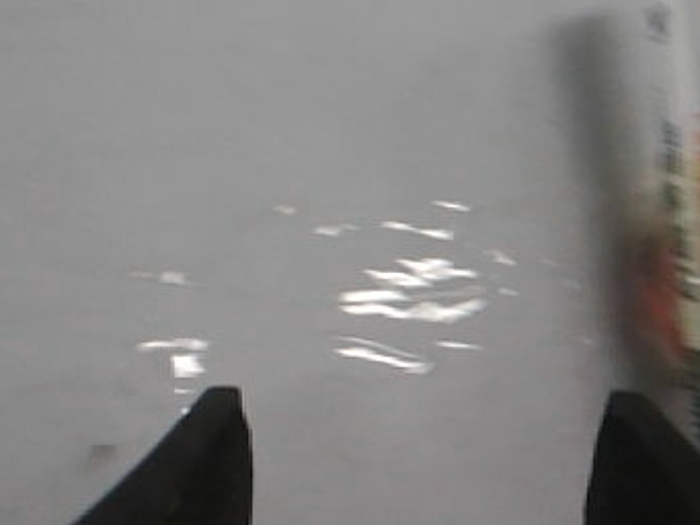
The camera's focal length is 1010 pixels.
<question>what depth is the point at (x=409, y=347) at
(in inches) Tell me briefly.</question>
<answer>The depth of the point at (x=409, y=347) is 7.0 inches.</answer>
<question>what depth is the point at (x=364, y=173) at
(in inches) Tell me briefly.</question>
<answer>The depth of the point at (x=364, y=173) is 7.0 inches.</answer>
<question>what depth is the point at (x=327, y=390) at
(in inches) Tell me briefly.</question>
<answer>The depth of the point at (x=327, y=390) is 6.9 inches.</answer>
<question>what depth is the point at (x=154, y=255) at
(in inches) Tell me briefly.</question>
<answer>The depth of the point at (x=154, y=255) is 6.6 inches.</answer>
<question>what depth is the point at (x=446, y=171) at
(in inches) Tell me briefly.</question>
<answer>The depth of the point at (x=446, y=171) is 7.1 inches.</answer>
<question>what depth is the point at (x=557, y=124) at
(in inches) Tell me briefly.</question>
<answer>The depth of the point at (x=557, y=124) is 7.4 inches.</answer>
